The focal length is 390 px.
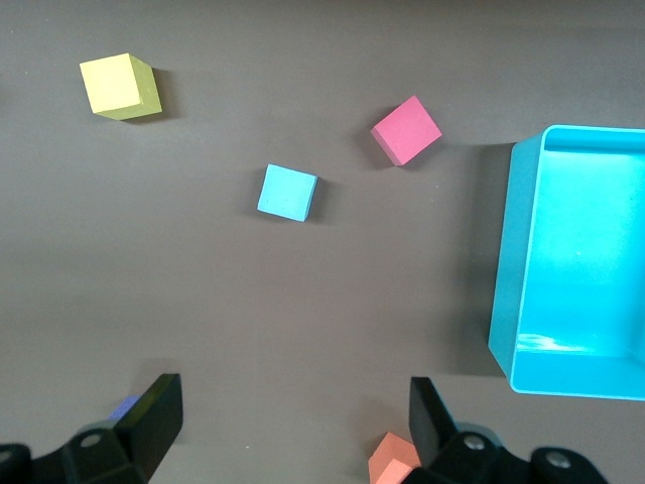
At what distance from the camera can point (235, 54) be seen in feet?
1.704

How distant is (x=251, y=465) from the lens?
2.040ft

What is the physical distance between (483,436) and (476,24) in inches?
21.35

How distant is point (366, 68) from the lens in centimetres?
51.6

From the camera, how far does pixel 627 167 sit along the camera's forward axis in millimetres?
521

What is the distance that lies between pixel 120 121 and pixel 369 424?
57.6cm

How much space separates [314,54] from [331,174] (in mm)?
159

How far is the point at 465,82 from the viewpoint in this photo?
0.514 meters

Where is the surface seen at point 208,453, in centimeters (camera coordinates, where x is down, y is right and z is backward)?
(33.7, -18.8, -62.1)

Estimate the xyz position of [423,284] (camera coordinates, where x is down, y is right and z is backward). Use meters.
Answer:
(0.059, 0.142, -0.561)

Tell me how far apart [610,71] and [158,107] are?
0.601 meters

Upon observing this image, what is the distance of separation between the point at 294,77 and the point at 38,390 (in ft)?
2.044

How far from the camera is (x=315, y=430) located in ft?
1.990

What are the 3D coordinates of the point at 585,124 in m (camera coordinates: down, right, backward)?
(-0.160, 0.349, -0.518)

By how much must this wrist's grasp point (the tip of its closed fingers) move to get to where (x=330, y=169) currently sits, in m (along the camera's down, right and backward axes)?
(-0.162, 0.018, -0.376)

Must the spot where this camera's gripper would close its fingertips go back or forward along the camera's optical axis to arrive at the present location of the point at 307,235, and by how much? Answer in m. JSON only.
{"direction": "forward", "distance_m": 0.392}

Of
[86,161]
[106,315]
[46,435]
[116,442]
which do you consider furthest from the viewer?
[46,435]

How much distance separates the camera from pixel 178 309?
0.582 metres

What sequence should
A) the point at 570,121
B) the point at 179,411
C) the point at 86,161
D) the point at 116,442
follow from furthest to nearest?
the point at 86,161 > the point at 570,121 > the point at 179,411 > the point at 116,442

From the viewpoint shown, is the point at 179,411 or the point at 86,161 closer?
the point at 179,411

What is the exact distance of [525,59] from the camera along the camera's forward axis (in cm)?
50.7

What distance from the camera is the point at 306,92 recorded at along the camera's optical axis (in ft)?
1.719

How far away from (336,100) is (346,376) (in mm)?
400

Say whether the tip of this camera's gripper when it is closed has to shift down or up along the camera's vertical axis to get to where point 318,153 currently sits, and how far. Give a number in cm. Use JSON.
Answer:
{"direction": "up", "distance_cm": 18.3}

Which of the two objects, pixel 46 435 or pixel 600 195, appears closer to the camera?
pixel 600 195

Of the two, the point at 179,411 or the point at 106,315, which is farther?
the point at 106,315

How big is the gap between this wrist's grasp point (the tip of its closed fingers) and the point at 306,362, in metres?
0.441
